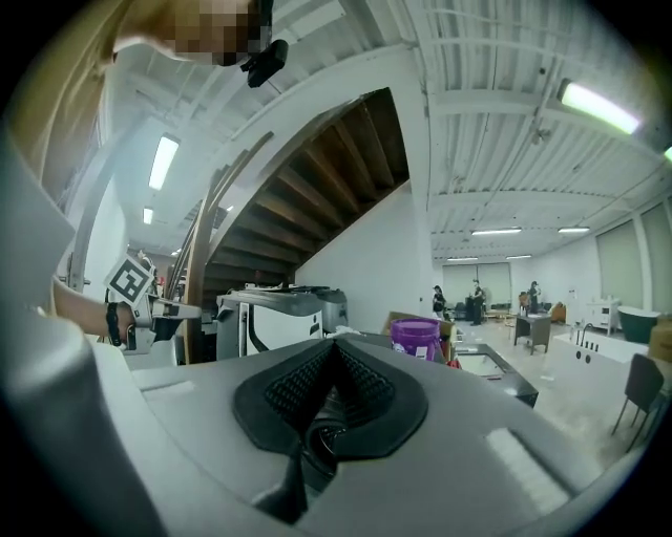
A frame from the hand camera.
| camera depth of the spot at pixel (x=320, y=140) | 1.04 m. |
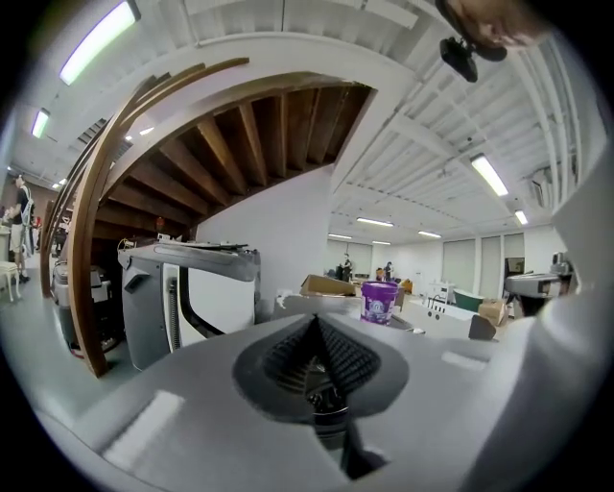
| camera depth of the spot at pixel (x=339, y=272) | 5.59 m. |
